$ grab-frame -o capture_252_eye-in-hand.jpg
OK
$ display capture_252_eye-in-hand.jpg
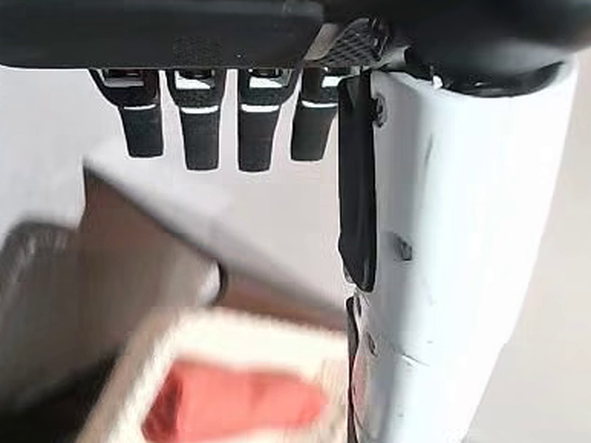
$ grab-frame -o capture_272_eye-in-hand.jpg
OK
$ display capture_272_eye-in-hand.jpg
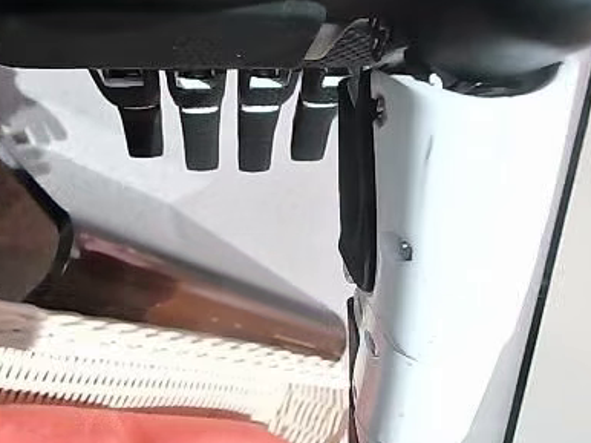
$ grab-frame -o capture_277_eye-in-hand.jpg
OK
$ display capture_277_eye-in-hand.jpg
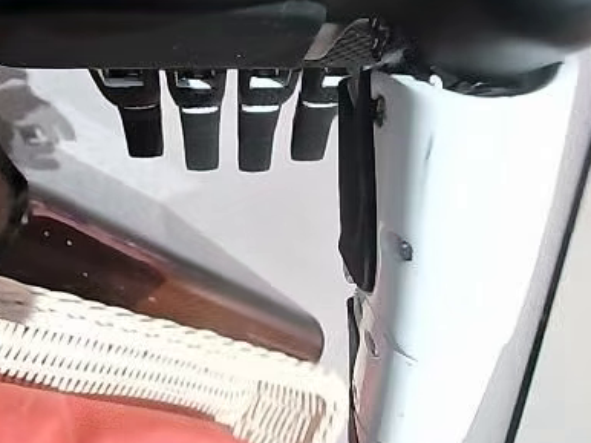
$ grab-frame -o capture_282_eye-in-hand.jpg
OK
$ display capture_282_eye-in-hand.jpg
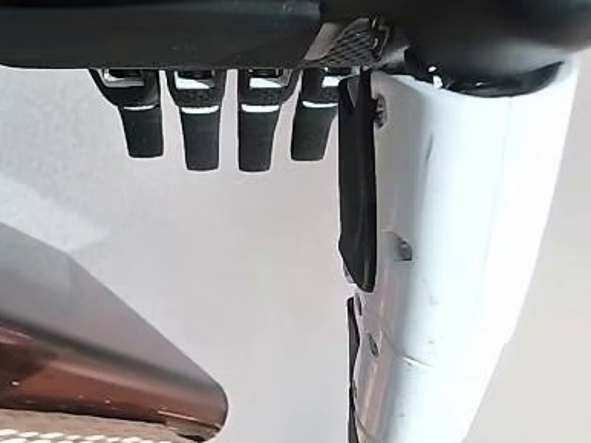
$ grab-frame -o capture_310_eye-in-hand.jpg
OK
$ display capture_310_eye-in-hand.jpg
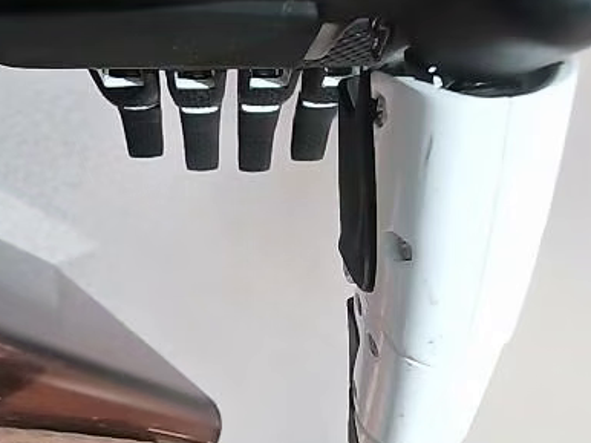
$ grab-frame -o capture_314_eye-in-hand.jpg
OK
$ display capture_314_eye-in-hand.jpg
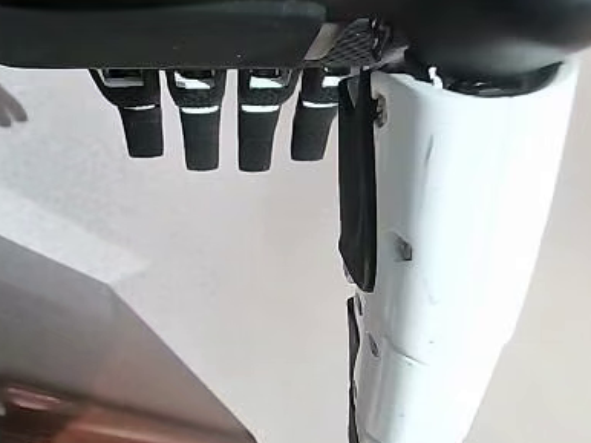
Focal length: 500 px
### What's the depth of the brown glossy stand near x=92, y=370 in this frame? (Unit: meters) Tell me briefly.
The brown glossy stand near x=92, y=370 sits about 0.379m away.

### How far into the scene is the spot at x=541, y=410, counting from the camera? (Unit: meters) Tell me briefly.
About 1.455m.

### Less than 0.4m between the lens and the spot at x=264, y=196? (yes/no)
no

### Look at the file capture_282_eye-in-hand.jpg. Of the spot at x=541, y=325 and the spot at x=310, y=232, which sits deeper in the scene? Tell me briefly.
I think the spot at x=541, y=325.

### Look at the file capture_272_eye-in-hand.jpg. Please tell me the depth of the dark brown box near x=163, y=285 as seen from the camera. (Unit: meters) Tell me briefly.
Approximately 0.317m.

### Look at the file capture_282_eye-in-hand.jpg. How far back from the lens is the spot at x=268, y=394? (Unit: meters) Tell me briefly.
Estimated at 1.140m.

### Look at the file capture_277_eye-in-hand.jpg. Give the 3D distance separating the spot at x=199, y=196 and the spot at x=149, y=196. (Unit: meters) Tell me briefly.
Around 0.083m.

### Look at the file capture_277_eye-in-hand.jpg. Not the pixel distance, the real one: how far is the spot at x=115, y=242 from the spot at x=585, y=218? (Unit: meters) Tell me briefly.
About 1.495m.

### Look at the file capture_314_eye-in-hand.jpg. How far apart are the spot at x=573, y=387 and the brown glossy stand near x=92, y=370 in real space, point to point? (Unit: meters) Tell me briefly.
That's roughly 1.392m.

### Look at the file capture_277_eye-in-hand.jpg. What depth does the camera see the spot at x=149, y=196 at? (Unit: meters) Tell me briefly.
Maybe 0.671m.

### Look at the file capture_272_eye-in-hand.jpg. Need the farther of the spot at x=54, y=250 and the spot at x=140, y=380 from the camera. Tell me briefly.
The spot at x=140, y=380 lies farther out.

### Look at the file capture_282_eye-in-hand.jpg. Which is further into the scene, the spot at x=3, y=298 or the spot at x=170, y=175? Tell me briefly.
I'd go with the spot at x=170, y=175.

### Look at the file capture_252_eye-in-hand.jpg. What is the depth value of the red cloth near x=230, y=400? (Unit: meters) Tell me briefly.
The camera is 0.432m from the red cloth near x=230, y=400.

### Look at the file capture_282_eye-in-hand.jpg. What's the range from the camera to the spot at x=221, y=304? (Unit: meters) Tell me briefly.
Roughly 0.955m from the viewpoint.

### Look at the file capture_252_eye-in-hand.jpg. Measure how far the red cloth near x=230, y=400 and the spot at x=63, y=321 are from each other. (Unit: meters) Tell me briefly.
About 0.380m apart.

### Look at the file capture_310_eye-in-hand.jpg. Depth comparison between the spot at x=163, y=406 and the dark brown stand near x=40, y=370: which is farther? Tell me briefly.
The spot at x=163, y=406 is the farther one.

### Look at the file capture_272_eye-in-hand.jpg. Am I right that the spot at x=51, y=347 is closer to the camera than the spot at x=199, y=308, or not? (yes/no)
yes

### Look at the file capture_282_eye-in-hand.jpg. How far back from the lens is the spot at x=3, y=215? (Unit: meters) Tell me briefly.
0.589m or so.

